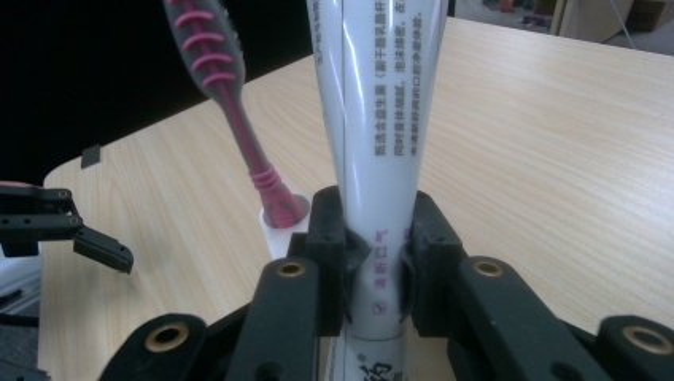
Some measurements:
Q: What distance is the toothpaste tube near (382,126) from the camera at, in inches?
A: 3.0 inches.
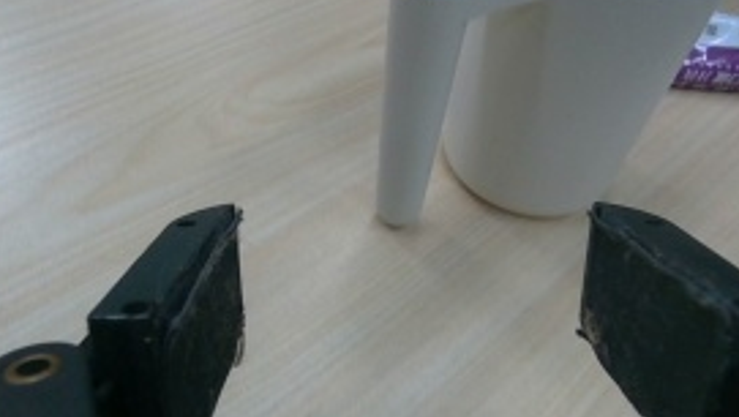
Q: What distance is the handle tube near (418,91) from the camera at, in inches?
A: 6.6 inches.
